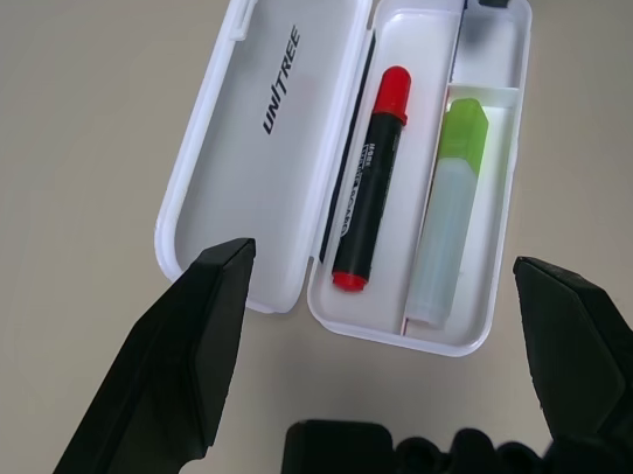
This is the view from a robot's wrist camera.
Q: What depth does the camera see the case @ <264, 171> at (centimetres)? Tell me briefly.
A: From where the picture was taken, the case @ <264, 171> is about 19.7 centimetres away.
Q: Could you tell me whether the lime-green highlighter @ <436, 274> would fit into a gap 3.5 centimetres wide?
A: yes
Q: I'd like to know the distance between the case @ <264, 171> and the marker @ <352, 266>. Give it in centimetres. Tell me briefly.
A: As the crow flies, the case @ <264, 171> to the marker @ <352, 266> is 6.0 centimetres.
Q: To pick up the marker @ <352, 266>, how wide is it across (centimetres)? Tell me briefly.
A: The physical width of the marker @ <352, 266> comes out to 1.7 centimetres.
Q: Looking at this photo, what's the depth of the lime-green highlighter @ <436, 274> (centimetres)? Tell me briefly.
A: The camera sees the lime-green highlighter @ <436, 274> at a depth of 21.1 centimetres.
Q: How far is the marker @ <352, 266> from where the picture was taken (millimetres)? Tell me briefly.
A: Along the camera's viewing axis, the marker @ <352, 266> is 219 millimetres out.
